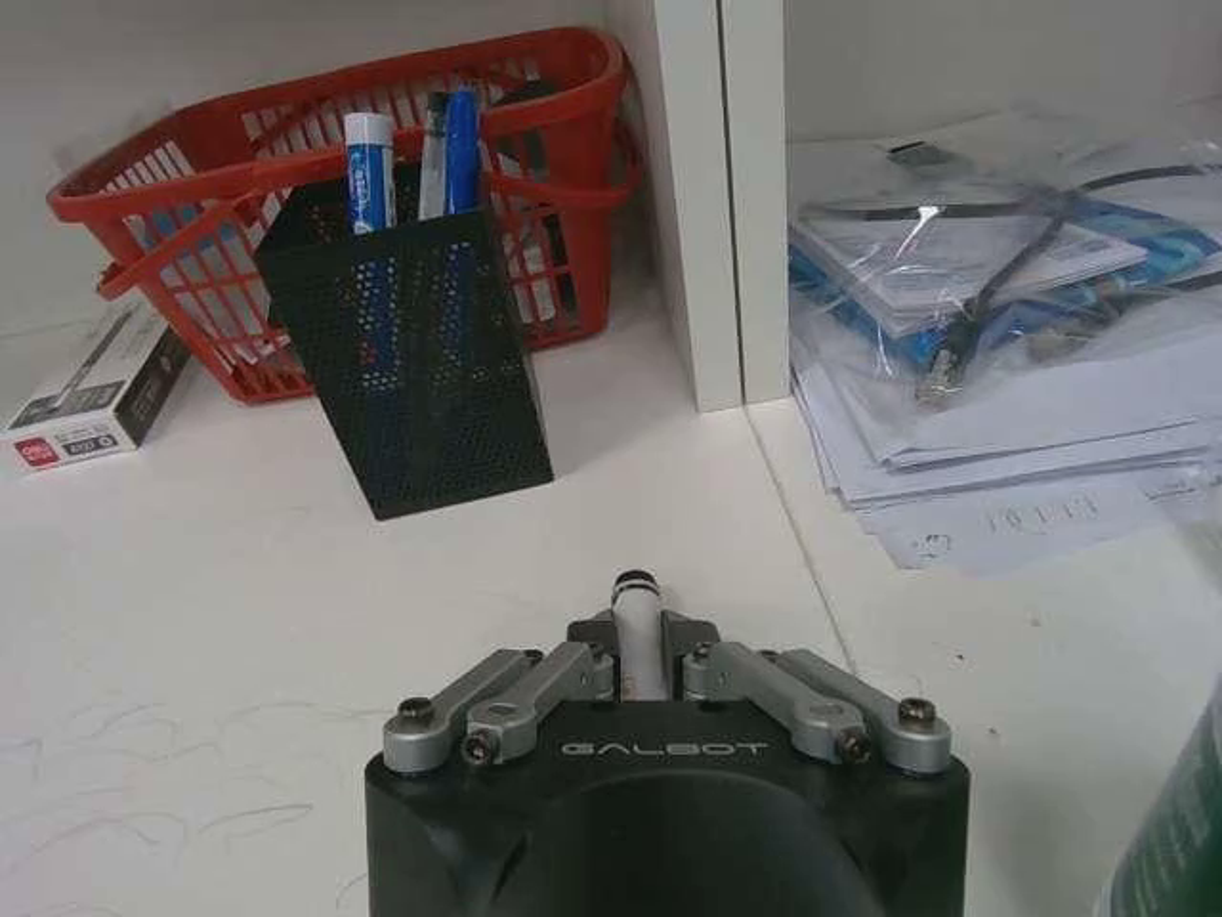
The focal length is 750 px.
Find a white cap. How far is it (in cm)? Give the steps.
Location: (363, 125)
Endpoints: (344, 128), (391, 130)
Span in pixels = √((391 − 344)² + (130 − 128)²) = 47 px
Physical span ≈ 1.6 cm
Depth = focal length × physical span ÷ span in pixels = 750 × 1.6 ÷ 47 = 25.5 cm
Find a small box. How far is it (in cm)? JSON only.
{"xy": [96, 409], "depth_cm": 35.2}
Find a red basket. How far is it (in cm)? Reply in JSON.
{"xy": [180, 201], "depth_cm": 28.8}
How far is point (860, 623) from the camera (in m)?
0.22
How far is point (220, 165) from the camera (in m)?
0.42
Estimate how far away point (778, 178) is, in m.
0.25
